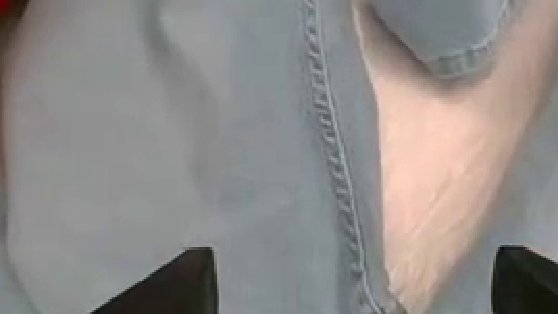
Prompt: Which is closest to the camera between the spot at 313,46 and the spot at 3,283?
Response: the spot at 3,283

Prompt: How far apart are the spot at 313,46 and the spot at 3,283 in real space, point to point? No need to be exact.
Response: 0.23 m

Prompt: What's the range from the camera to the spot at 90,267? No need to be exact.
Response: 0.36 m

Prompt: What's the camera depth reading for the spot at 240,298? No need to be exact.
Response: 0.37 m

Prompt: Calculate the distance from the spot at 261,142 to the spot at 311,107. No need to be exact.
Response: 0.04 m

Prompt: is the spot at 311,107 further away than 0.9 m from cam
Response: nope

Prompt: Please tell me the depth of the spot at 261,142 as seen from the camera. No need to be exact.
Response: 0.39 m

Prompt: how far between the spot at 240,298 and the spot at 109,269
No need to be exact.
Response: 0.07 m

